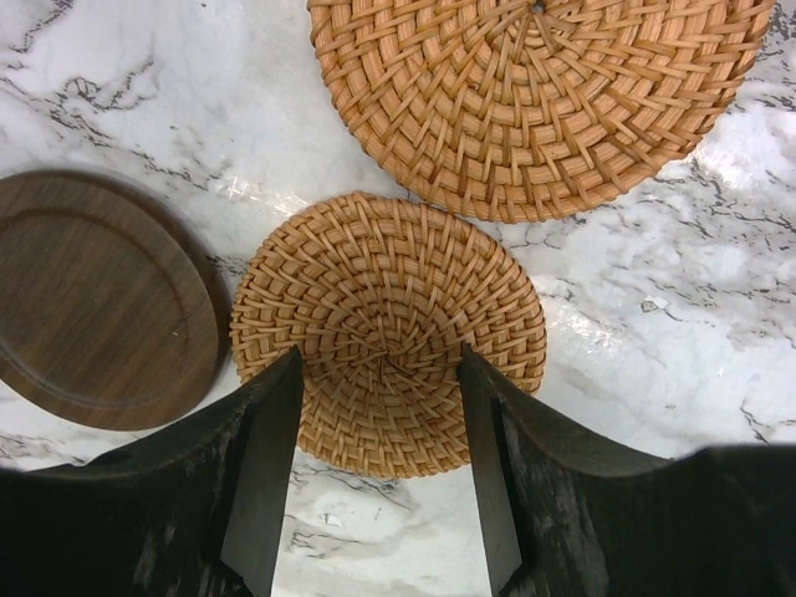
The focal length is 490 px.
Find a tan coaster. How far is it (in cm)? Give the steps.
Position in the image: (513, 111)
Edges: (338, 110), (724, 110)
Span in pixels = 724 - 338 = 386 px
Actual span ≈ 9.6 cm
Depth = focal length * actual span / span in pixels = 490 * 9.6 / 386 = 12.2 cm
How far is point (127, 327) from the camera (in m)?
0.156
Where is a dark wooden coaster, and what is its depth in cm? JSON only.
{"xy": [115, 311], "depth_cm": 15.4}
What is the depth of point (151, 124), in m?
0.136
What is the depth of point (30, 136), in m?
0.139
